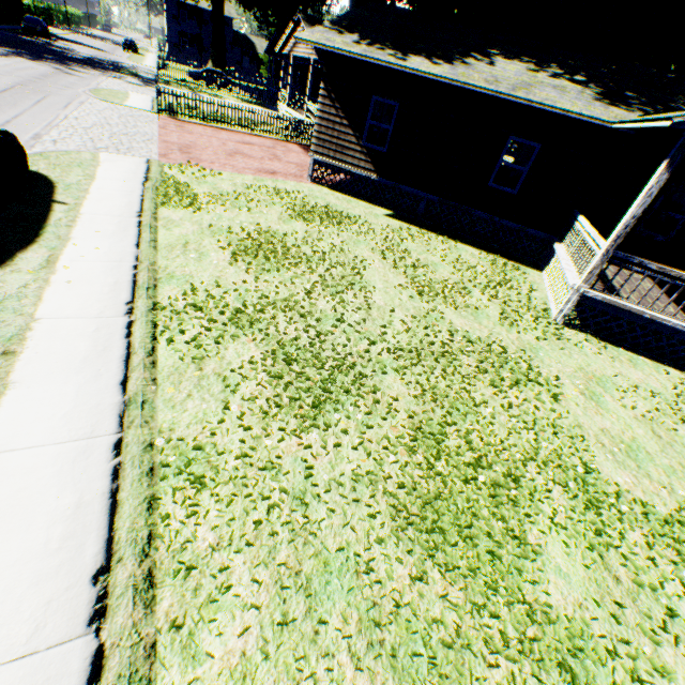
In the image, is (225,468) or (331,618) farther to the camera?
(225,468)

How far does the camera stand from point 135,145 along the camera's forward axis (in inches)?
513

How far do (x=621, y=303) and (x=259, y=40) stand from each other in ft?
266

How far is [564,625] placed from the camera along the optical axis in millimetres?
3336

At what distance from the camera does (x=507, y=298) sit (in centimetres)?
963

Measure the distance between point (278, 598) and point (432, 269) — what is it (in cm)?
893

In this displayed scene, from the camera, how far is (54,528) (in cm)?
293

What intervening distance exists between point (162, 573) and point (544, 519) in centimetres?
424

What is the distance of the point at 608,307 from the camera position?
8.45 m

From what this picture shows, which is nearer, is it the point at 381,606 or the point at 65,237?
the point at 381,606

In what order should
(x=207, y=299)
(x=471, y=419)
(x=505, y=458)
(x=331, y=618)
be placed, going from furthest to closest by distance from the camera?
(x=207, y=299)
(x=471, y=419)
(x=505, y=458)
(x=331, y=618)

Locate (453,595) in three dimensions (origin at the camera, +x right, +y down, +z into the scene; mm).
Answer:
(1074, 2454, 3320)

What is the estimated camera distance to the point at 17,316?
4734 millimetres

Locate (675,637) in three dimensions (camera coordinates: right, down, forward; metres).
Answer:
(3.35, 2.96, 3.44)

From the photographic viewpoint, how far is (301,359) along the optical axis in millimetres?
5516

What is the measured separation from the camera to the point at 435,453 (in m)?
4.65

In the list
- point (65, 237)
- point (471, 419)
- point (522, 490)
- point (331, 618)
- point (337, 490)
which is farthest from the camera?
point (65, 237)

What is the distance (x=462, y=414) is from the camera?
211 inches

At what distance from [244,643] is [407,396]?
360 cm

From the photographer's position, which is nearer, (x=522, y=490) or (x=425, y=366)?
(x=522, y=490)

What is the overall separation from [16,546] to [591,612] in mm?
5340

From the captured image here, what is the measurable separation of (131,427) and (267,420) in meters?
1.51

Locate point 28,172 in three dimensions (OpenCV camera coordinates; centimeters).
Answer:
(-765, -413, 834)
